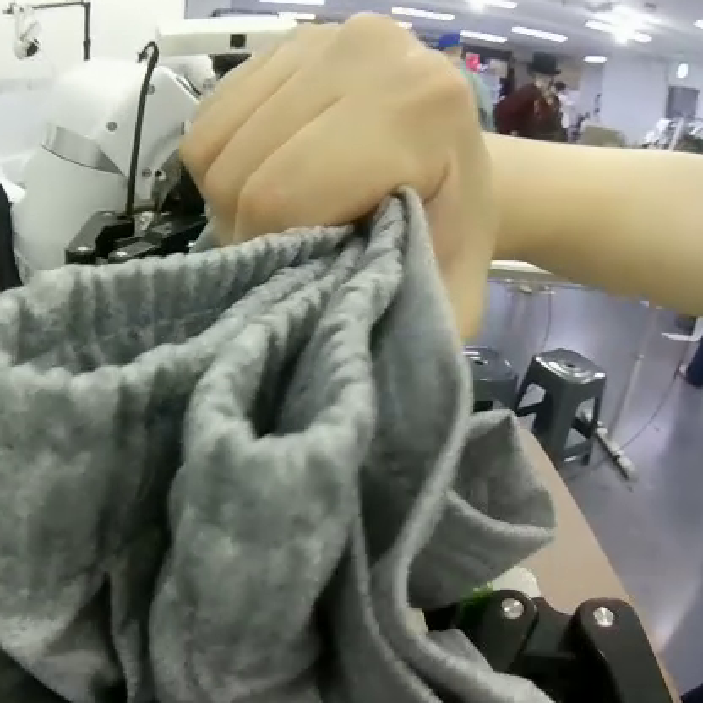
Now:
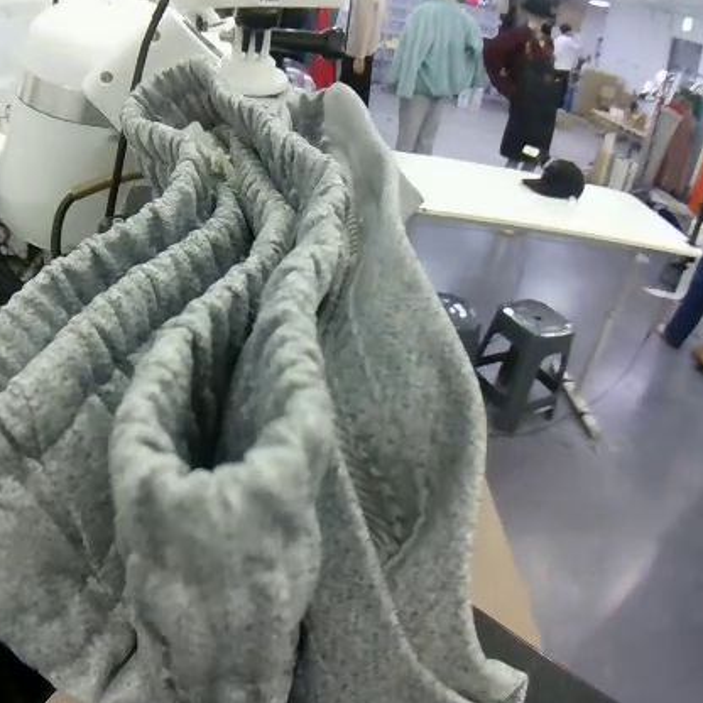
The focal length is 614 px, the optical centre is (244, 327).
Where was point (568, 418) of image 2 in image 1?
[604, 462]
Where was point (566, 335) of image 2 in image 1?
[599, 379]
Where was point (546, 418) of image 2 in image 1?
[583, 463]
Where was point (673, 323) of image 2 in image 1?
[694, 364]
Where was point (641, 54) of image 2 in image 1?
[639, 106]
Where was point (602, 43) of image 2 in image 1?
[600, 98]
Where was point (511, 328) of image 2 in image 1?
[545, 377]
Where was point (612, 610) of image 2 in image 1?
[665, 640]
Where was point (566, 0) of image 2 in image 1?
[564, 59]
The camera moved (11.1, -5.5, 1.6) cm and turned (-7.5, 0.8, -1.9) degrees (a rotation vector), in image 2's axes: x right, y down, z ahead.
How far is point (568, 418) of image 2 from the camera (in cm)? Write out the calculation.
Same point in image 1: (604, 462)
Lens distortion: too large to triangulate
Depth by eye ~ 225.8 cm
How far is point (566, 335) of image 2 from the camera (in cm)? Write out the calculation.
Same point in image 1: (599, 379)
Lens distortion: too large to triangulate
Depth by eye ~ 201.8 cm
